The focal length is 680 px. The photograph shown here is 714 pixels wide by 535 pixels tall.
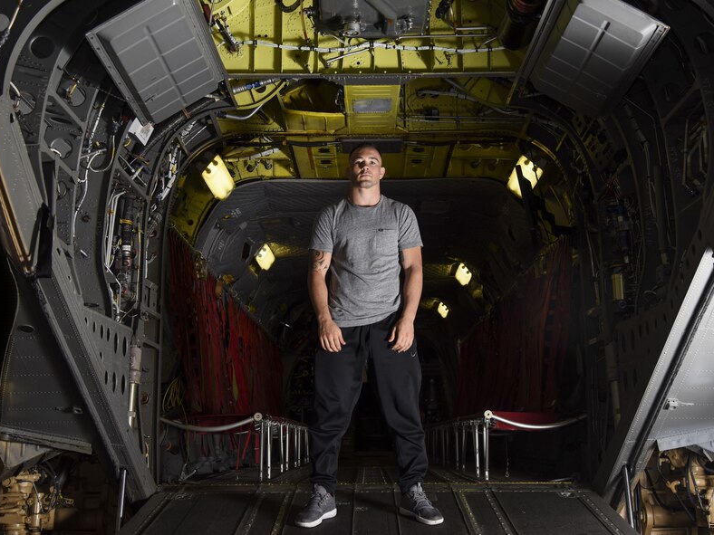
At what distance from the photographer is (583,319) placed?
6.01 m

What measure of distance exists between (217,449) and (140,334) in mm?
3884

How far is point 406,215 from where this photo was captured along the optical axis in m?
4.17

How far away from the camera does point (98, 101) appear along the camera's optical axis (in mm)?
4725

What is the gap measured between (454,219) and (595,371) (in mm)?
4323

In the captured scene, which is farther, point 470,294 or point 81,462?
point 470,294

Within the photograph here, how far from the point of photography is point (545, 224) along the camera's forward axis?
7472mm

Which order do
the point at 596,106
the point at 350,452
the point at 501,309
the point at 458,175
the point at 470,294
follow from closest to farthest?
1. the point at 596,106
2. the point at 458,175
3. the point at 501,309
4. the point at 470,294
5. the point at 350,452

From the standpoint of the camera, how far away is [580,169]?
5984 mm

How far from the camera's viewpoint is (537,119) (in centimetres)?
614

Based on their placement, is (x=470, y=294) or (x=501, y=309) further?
(x=470, y=294)

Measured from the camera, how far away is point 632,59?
4459 millimetres

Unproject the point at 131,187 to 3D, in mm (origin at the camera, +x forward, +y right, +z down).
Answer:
(5358, -1767, -626)

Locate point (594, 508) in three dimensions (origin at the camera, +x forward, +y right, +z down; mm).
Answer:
(4360, 1530, 1550)

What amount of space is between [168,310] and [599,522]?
191 inches

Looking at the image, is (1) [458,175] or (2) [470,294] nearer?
(1) [458,175]

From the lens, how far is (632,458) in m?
4.66

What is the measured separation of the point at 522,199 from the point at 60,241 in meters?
5.16

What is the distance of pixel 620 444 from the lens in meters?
4.59

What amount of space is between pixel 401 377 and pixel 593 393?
2.39 metres

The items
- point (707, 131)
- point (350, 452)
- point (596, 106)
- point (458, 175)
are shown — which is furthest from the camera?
point (350, 452)

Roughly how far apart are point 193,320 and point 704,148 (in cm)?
570

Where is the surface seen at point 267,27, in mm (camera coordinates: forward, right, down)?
(5484, -718, -1933)
